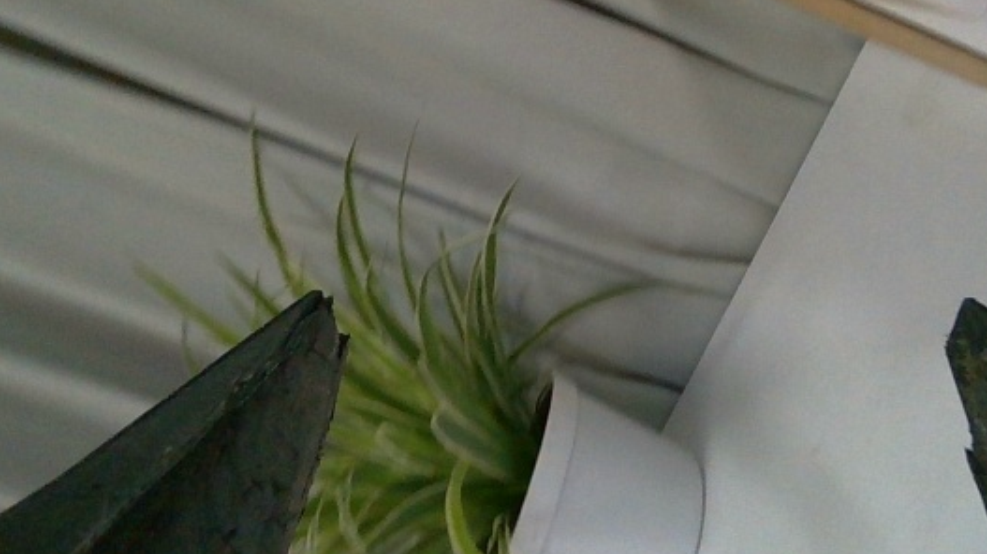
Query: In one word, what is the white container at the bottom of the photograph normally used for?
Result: Planting
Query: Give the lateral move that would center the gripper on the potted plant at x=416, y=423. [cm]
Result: left: 10.8 cm
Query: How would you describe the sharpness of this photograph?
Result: The image is somewhat soft and grainy, with parts of it out of focus.
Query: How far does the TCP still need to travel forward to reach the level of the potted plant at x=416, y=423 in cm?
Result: 26.5 cm
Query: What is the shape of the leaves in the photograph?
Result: The leaves are long, narrow and pointed, and many of them curve.
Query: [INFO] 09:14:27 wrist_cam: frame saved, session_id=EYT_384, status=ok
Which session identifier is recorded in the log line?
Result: Session EYT_384
